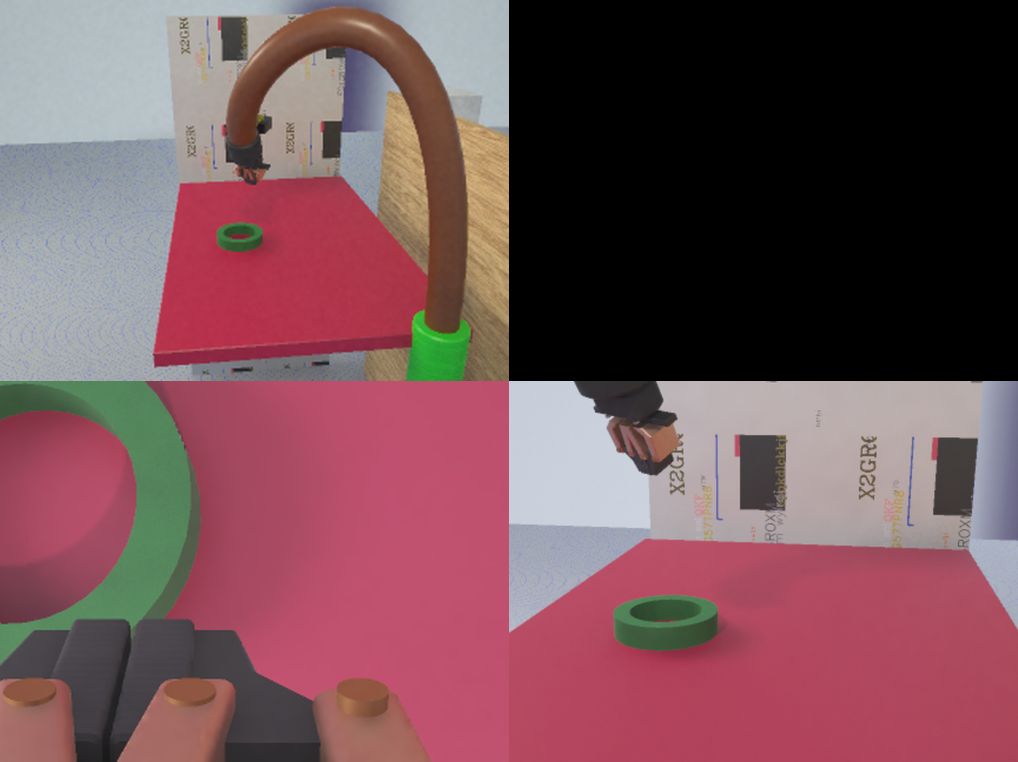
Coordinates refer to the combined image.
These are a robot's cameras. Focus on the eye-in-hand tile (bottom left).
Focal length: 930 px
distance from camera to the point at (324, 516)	29.9 cm
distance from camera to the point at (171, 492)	27.9 cm
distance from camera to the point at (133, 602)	27.4 cm
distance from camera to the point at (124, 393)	28.6 cm
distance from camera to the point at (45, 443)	31.0 cm
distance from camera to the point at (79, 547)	30.3 cm
